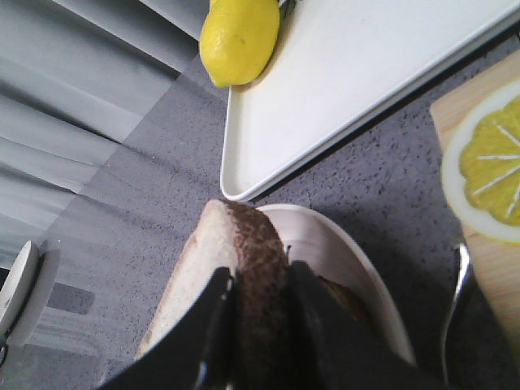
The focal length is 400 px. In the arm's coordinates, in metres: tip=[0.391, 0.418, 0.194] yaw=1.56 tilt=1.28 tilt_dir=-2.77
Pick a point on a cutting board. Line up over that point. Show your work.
Cutting board: pixel (496, 259)
Going straight down, the gripper lands at: (419, 349)
Gap right in the image: about 0.042 m
Gap up in the image: about 0.013 m
Image right, in the arm's axes = (cos(yaw), sin(yaw)) = (cos(1.56), sin(1.56)) = (0.011, 1.000)
Image up, in the arm's axes = (-sin(yaw), cos(yaw)) = (-1.000, 0.011)
Move = gap right * image right + gap up * image up = 0.042 * (0.011, 1.000) + 0.013 * (-1.000, 0.011) = (-0.013, 0.042) m
Target = tip + move = (0.391, 0.418) + (-0.013, 0.042) = (0.378, 0.460) m
Distance to move = sqrt((-0.013)^2 + 0.042^2) = 0.044 m
Lined up already (within 0.02 m)? 0.044 >= 0.02, so no
